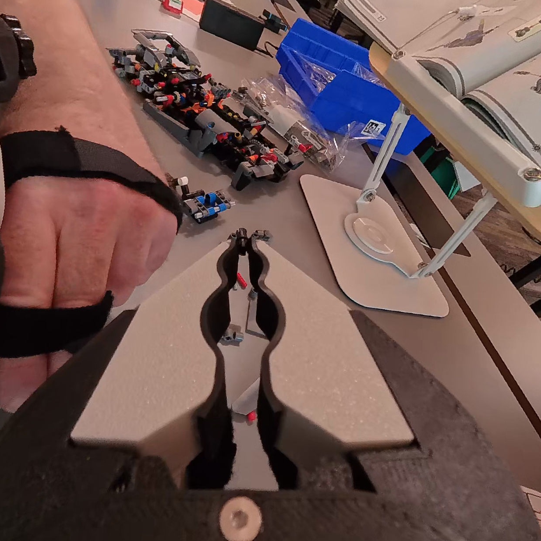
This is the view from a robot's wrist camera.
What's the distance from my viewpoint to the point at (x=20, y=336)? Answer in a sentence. Looking through the camera, the point at (x=20, y=336) is about 129 millimetres away.
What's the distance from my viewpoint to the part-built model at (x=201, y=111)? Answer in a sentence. Looking through the camera, the part-built model at (x=201, y=111) is about 429 millimetres away.
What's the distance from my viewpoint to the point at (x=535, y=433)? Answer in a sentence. Looking through the camera, the point at (x=535, y=433) is about 381 millimetres away.
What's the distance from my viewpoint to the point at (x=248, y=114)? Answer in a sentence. Looking through the camera, the point at (x=248, y=114) is about 470 millimetres away.
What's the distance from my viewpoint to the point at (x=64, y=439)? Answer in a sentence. Looking through the camera, the point at (x=64, y=439) is about 60 millimetres away.
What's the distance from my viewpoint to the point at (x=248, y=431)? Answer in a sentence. Looking through the camera, the point at (x=248, y=431) is about 238 millimetres away.
